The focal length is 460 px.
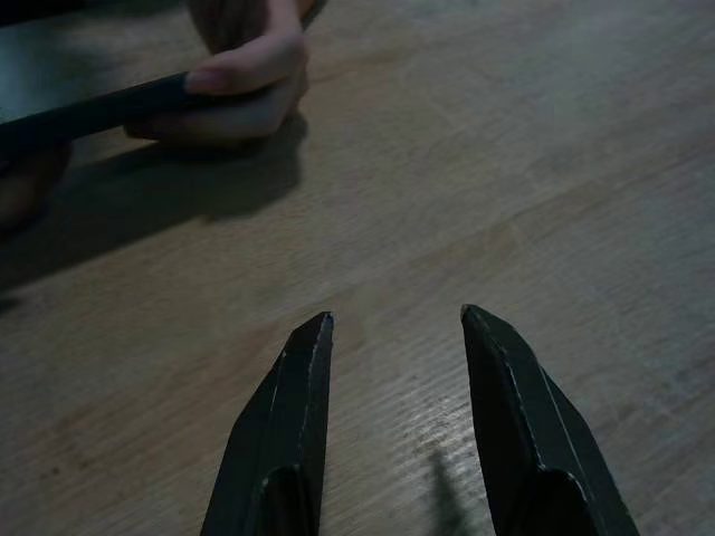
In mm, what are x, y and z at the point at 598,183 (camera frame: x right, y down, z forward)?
(120, -42, 231)

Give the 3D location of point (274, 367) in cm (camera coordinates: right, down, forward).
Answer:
(-1.6, 1.8, 8.2)

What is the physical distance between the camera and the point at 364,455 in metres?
0.148

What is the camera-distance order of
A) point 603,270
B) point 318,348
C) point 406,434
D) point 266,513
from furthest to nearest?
point 603,270
point 406,434
point 318,348
point 266,513

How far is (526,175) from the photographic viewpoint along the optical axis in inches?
9.24

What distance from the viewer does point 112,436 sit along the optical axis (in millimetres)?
154

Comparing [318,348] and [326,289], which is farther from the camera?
[326,289]

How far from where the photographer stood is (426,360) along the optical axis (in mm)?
171

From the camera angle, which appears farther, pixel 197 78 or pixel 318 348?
pixel 197 78

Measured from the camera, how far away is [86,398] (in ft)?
0.533

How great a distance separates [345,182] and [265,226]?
0.048 m

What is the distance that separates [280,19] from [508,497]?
0.761ft

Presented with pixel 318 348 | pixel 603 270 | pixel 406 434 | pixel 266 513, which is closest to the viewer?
pixel 266 513

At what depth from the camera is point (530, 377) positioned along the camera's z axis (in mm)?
72

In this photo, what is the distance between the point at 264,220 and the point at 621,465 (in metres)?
0.171

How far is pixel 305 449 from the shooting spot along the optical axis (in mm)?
69

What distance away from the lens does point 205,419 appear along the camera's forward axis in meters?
0.158

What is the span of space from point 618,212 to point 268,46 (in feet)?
0.604

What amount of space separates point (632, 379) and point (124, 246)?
0.710 ft

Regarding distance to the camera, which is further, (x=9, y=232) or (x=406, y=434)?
(x=9, y=232)

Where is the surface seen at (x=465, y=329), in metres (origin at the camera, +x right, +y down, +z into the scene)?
(0.022, 0.014, 0.100)

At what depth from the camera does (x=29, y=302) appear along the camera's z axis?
0.621 feet

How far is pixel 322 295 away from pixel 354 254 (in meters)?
0.026
